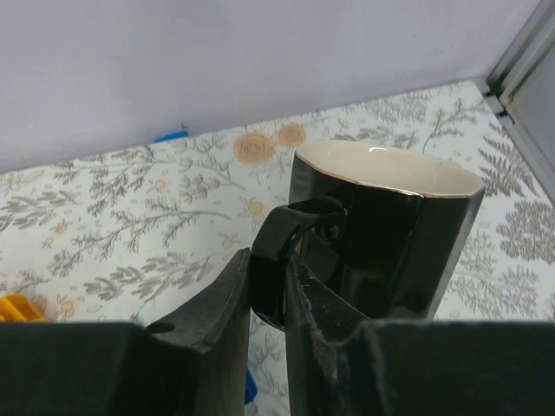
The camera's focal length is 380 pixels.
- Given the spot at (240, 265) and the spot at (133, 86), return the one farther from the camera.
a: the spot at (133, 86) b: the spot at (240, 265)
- a
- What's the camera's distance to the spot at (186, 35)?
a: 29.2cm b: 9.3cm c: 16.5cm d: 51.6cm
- a
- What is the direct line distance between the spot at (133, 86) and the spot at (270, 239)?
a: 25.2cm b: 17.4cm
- a
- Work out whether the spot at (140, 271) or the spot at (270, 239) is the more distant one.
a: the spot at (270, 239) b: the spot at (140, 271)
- b
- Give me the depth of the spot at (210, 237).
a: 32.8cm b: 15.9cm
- a
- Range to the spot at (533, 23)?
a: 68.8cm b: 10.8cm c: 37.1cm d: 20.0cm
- c
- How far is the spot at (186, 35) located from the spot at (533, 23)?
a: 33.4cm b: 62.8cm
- a
